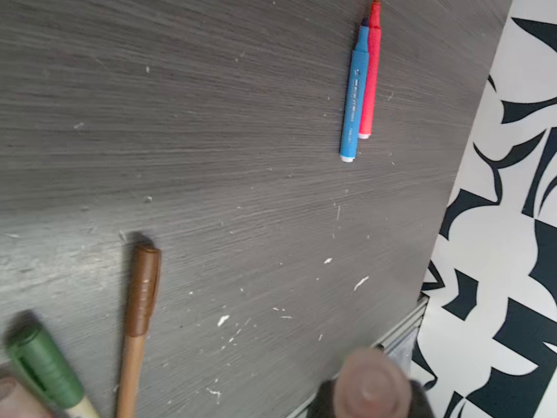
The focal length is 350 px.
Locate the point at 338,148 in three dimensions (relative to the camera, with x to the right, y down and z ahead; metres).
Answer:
(0.062, -0.057, 0.348)

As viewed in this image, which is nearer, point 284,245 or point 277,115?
point 277,115

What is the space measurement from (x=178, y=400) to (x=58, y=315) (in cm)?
13.4

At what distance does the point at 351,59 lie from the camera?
314 mm

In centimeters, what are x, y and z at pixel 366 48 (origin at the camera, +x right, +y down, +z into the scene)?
(8.0, -13.4, 30.5)

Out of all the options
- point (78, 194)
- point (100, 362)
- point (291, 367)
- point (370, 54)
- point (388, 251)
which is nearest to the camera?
point (78, 194)

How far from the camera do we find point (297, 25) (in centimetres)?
26.3

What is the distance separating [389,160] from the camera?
42.8 cm

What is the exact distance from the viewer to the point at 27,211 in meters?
0.202

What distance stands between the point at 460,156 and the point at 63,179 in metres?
0.602

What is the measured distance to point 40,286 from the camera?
0.722ft

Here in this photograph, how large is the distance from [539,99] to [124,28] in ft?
2.209

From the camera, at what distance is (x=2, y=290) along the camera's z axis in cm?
21.0

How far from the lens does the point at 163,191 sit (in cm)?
24.3

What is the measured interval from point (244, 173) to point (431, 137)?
1.109ft

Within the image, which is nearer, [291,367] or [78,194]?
[78,194]

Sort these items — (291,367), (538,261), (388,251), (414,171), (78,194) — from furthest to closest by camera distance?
(538,261), (388,251), (414,171), (291,367), (78,194)

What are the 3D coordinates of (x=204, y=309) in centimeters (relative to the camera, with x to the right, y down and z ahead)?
(-5.4, 7.4, 30.3)

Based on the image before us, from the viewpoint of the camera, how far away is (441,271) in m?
0.739

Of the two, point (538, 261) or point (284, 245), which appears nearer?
point (284, 245)

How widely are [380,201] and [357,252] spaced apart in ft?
0.231

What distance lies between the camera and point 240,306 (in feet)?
1.091

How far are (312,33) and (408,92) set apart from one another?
18.1 cm
